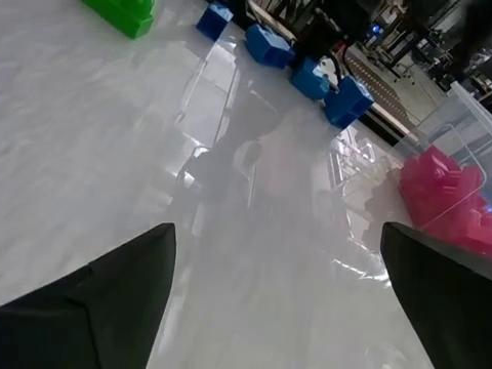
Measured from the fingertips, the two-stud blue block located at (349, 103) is 434 millimeters away.
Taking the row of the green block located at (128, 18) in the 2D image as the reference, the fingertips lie below it.
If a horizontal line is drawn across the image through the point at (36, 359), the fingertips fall above it.
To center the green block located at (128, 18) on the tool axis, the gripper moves 128 millimeters to the left and 96 millimeters up.
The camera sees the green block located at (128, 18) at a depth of 328 millimeters.
